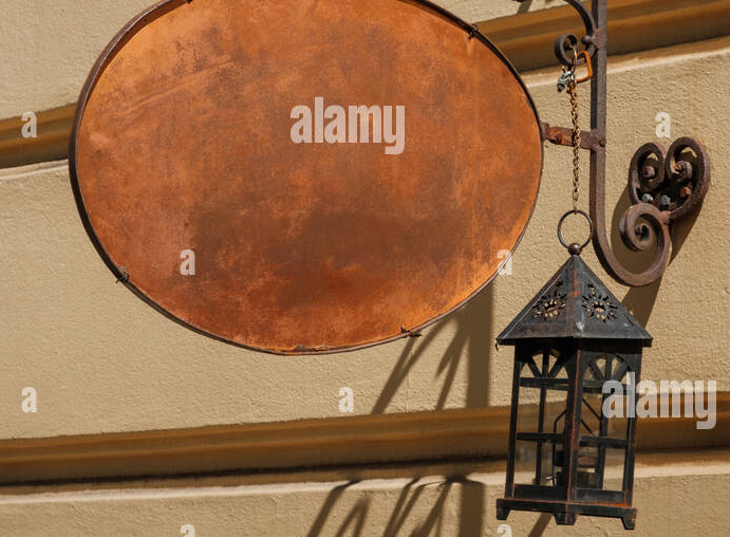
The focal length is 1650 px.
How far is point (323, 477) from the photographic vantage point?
3.80 meters

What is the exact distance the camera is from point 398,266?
9.60ft

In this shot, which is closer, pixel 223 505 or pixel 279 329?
pixel 279 329

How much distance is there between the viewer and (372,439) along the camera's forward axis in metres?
3.73

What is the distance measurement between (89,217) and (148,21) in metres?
0.36

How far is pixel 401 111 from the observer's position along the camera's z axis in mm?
2933

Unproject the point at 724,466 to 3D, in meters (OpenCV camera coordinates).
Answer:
(0.70, 0.38, 3.22)

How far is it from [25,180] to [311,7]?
1698mm

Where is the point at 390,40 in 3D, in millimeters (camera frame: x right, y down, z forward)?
(46, -408, 2935)

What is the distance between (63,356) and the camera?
4250 mm

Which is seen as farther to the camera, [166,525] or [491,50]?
[166,525]

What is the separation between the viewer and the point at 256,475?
3946mm

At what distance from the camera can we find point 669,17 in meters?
3.42

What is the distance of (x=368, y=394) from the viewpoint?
371 centimetres

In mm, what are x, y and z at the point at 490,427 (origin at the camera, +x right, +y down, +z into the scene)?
(269, 339, 3549)

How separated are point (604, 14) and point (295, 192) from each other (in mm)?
760

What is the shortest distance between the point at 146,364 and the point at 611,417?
1.47 m

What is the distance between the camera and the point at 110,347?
4160 mm

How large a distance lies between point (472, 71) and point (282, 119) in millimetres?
359

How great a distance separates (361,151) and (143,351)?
136 cm
